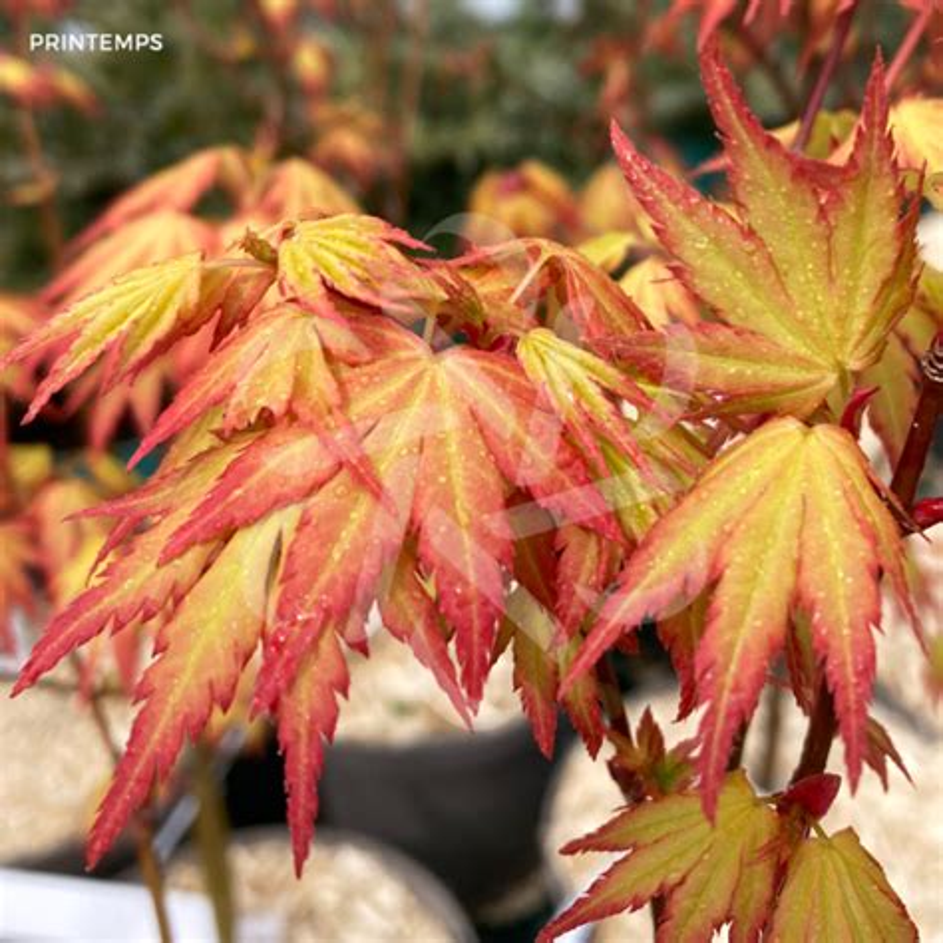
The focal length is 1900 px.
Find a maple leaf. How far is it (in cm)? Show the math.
Pixel: (770, 577)
Endpoints: (707, 804), (830, 426)
Size in pixels = √((830 - 707)² + (804 - 426)²) = 398 px
Physical size ≈ 6.0 cm
Depth = focal length · physical size / size in pixels = 1900 · 6.0 / 398 = 28.6 cm
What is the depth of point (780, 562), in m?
0.29
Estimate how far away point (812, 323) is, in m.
0.30
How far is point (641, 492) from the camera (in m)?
0.30
